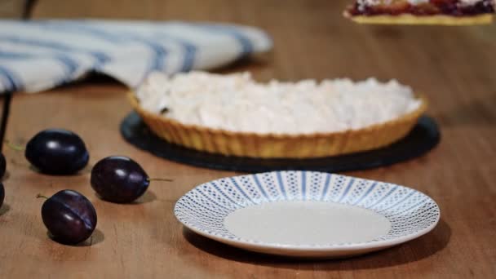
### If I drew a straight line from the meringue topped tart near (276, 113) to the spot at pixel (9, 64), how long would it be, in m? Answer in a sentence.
The real-world distance between the meringue topped tart near (276, 113) and the spot at pixel (9, 64) is approximately 0.387m.

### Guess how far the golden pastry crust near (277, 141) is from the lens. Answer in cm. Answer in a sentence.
The camera is separated from the golden pastry crust near (277, 141) by 115.2cm.

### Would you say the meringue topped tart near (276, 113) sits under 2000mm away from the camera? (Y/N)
Y.

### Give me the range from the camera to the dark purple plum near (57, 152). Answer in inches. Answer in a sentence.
The distance from the camera to the dark purple plum near (57, 152) is 43.9in.

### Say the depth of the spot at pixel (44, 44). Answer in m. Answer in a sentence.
The distance from the camera to the spot at pixel (44, 44) is 1.533m.

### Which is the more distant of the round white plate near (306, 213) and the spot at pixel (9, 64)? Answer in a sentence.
Between the round white plate near (306, 213) and the spot at pixel (9, 64), the greater distance from the camera belongs to the spot at pixel (9, 64).

